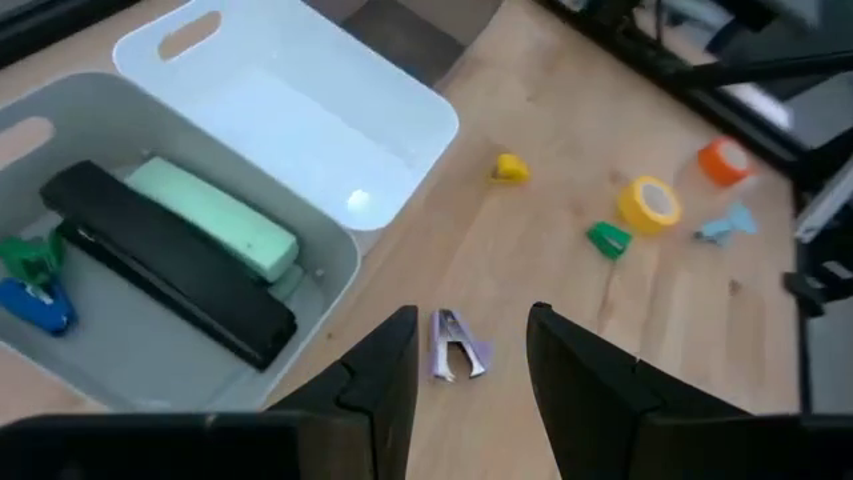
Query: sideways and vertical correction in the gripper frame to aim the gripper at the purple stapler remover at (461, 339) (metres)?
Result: right 0.012 m, down 0.115 m
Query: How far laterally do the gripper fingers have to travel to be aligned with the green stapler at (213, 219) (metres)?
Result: left 0.138 m
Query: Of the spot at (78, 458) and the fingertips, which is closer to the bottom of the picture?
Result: the spot at (78, 458)
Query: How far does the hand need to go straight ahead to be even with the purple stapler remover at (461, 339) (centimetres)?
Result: approx. 17.3 cm
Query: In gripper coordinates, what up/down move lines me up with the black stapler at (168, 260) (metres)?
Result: down 0.032 m
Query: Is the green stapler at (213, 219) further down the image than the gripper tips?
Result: no
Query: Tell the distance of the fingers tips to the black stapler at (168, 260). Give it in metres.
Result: approx. 0.195 m
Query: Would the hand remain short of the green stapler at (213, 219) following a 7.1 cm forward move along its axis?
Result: yes
